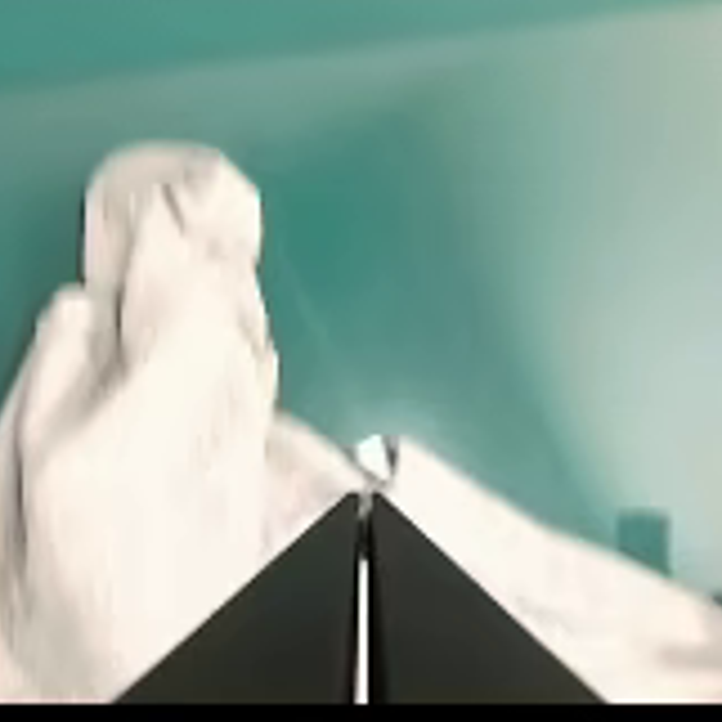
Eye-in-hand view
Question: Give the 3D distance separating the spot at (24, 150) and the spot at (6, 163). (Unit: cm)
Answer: Between the spot at (24, 150) and the spot at (6, 163), the distance is 1.1 cm.

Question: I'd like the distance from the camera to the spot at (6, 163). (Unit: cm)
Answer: The spot at (6, 163) has a depth from the camera of 46.8 cm.

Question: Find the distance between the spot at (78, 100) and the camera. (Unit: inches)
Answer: From the viewpoint of this photo, the spot at (78, 100) is 19.6 in away.

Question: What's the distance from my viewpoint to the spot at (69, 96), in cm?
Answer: The estimated depth of the spot at (69, 96) from the camera is 49.6 cm.

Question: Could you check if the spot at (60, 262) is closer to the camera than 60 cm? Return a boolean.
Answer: True

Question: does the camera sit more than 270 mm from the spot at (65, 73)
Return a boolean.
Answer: True

